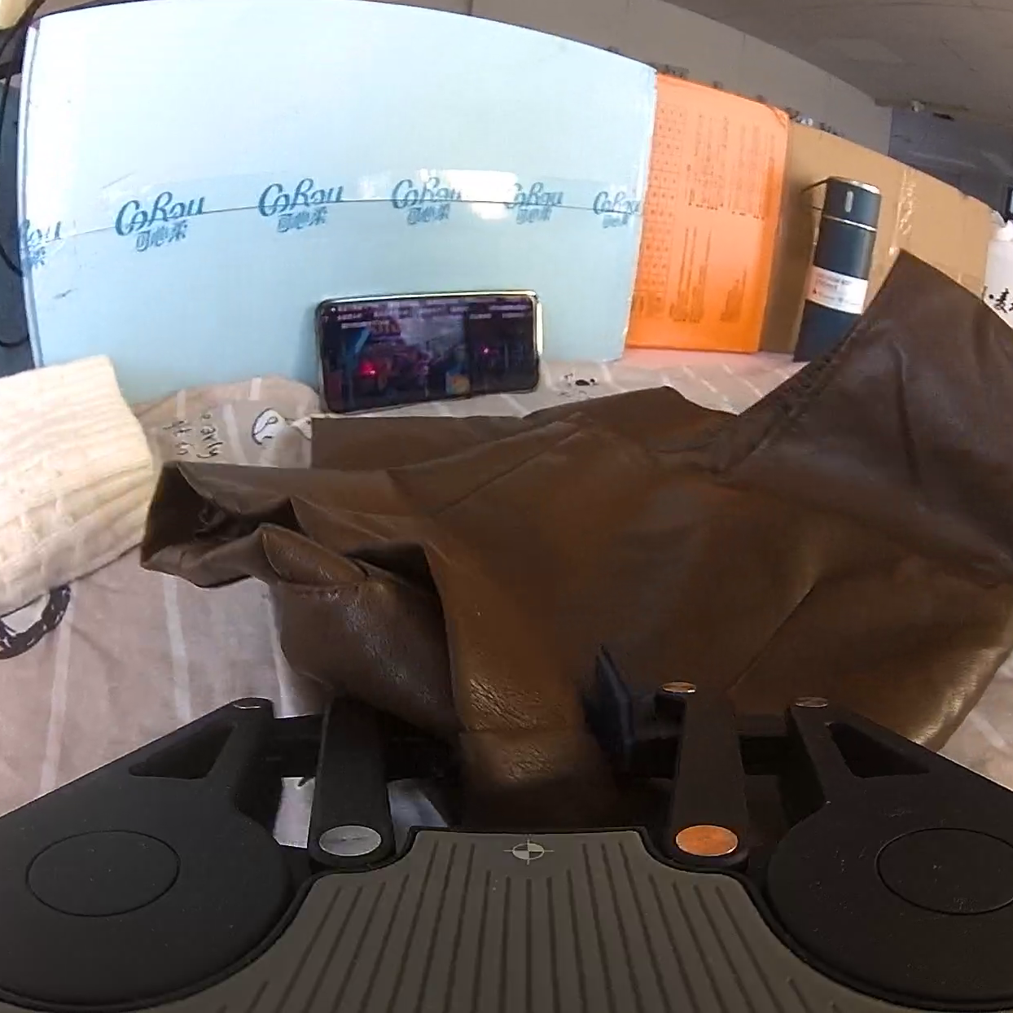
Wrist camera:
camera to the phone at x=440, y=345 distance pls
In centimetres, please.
39.8 cm
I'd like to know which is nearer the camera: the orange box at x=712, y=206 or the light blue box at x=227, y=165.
The light blue box
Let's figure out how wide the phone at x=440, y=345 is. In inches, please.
2.8 in
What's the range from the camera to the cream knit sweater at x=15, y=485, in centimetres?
17.6 cm
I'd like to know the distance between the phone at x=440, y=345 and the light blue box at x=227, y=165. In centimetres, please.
18.8 cm
